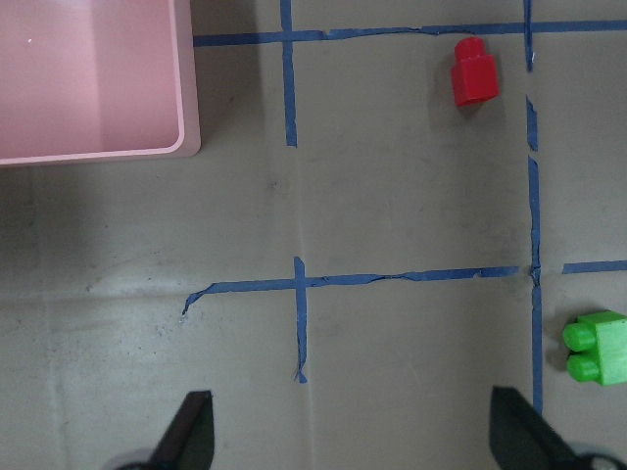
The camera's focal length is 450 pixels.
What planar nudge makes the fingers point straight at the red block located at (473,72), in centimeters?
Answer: 13 centimetres right and 18 centimetres up
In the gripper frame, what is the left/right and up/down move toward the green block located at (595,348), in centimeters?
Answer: 26 centimetres right and 8 centimetres down
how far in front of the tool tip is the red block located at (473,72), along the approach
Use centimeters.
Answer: 27 centimetres
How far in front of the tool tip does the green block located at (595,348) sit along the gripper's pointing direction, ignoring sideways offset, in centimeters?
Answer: 27 centimetres
